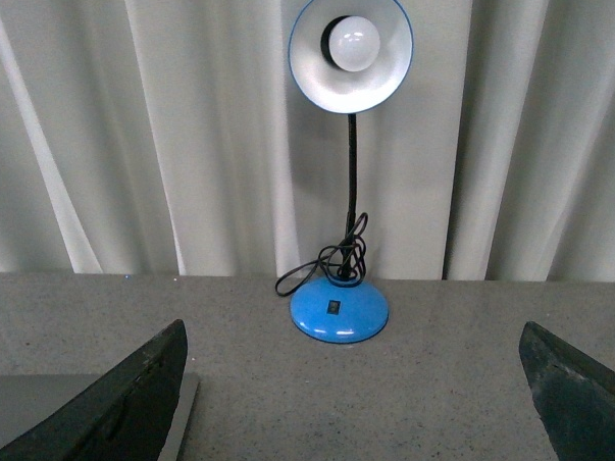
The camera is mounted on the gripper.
Of pixel x=208, y=130 and pixel x=53, y=381, is the latter farther from the camera? True or false?
false
Which sits further from the lens, pixel x=406, y=337 or pixel x=53, y=236?
pixel x=53, y=236
Order pixel x=188, y=436 and pixel x=54, y=119 by distance to the camera: which is closest?
pixel x=188, y=436
Checking: how far is pixel x=247, y=363 from my camera right now (inches)? Leave out the unit.
19
What is the Euclidean distance between pixel x=208, y=130 and pixel x=54, y=119 (inches)? Leave out the unit.
8
Estimate the distance that separates pixel x=188, y=436 and pixel x=53, y=381. [inches] Leave out the unit.
7
